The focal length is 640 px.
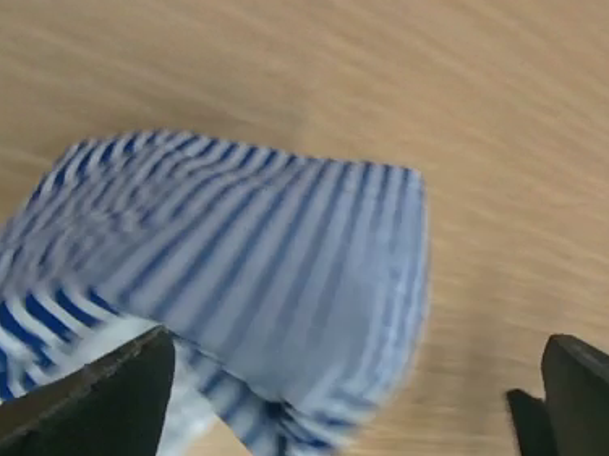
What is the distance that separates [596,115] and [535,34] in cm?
12.7

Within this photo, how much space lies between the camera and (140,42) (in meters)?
0.414

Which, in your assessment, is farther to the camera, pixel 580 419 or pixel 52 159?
pixel 52 159

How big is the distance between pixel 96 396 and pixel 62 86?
32.0cm

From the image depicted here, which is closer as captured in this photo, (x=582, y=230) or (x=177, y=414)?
(x=177, y=414)

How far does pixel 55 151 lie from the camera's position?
38.8cm

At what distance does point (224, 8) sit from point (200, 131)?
0.282 ft

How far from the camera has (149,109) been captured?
417 millimetres

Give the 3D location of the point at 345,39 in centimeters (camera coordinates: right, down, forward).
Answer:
(3.3, -14.4, 49.7)

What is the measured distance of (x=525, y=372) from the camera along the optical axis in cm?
61.2

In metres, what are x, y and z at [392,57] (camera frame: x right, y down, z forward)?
(0.073, -0.139, 0.521)

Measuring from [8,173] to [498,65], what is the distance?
0.424 meters

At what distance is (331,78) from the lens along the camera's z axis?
0.489 metres

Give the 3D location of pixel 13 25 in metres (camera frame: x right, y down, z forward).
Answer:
(-0.160, -0.112, 0.378)

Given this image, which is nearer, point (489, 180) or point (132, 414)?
point (132, 414)

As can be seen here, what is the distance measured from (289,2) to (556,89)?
12.40 inches

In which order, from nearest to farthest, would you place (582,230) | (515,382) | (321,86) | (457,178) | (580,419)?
(580,419) → (321,86) → (457,178) → (515,382) → (582,230)

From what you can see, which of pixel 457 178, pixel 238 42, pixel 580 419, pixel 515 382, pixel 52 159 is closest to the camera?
pixel 580 419

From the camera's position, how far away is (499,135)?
0.590 meters

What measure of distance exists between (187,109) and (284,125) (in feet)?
0.238

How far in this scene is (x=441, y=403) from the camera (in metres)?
0.551

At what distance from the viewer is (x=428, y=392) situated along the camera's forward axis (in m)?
0.542

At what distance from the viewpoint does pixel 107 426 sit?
11.2cm
